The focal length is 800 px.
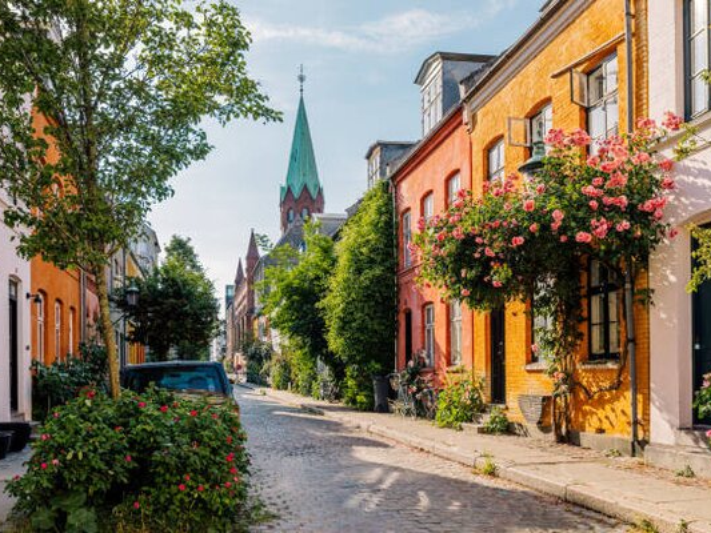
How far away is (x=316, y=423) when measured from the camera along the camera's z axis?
66.7 feet

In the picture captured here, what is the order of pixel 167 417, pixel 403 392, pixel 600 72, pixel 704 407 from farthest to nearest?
pixel 403 392
pixel 600 72
pixel 704 407
pixel 167 417

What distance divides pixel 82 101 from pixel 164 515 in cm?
399

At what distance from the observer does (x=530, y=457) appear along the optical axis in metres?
11.1

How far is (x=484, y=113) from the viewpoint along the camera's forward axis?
16669 millimetres

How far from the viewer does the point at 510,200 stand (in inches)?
448

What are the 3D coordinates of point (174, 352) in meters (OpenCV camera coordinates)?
(-13.12, 6.22, 57.68)

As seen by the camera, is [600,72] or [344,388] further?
[344,388]

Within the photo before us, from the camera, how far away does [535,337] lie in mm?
13975

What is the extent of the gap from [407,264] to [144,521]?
16.5 meters

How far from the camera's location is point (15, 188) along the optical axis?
7.45 metres

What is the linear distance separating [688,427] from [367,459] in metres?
4.73

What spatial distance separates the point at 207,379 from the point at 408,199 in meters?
11.7

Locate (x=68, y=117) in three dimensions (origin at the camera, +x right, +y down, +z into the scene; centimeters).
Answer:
(-281, -146, 780)

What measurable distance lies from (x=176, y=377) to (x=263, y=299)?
59.3 feet

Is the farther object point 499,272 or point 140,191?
point 499,272

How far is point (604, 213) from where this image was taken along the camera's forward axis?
1022 cm

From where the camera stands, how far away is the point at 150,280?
30919 millimetres

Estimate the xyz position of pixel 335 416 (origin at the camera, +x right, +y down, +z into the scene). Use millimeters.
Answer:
(-558, 4175, 22274)

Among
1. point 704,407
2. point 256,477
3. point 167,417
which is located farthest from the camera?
point 256,477

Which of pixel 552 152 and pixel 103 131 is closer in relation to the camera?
pixel 103 131

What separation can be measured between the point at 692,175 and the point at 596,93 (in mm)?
3069

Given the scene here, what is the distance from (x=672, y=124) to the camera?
930cm
